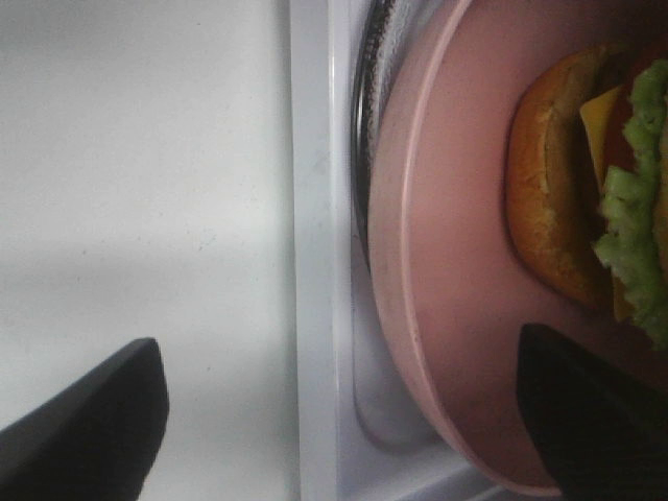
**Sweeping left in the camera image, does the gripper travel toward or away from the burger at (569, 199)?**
away from

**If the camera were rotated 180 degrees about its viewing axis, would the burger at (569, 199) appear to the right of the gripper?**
no

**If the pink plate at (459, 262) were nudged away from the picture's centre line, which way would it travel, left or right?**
right

